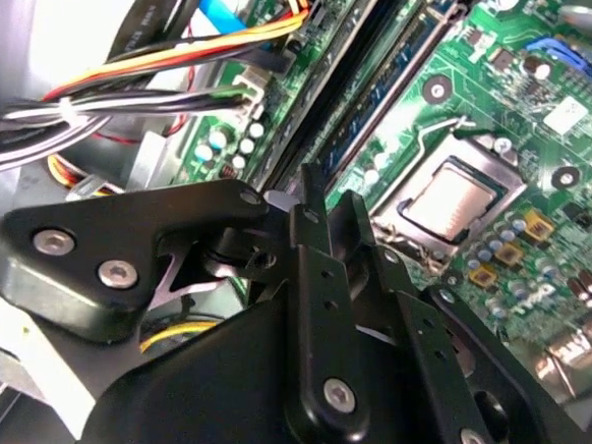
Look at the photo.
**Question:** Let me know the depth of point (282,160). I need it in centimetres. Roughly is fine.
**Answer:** 19 cm

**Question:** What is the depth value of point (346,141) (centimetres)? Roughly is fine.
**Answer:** 18 cm

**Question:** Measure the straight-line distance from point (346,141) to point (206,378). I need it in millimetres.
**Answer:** 131 mm

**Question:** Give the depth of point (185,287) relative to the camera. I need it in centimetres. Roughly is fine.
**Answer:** 10 cm

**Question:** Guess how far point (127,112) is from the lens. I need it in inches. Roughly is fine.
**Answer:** 5 in

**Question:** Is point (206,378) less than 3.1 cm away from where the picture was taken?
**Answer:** no

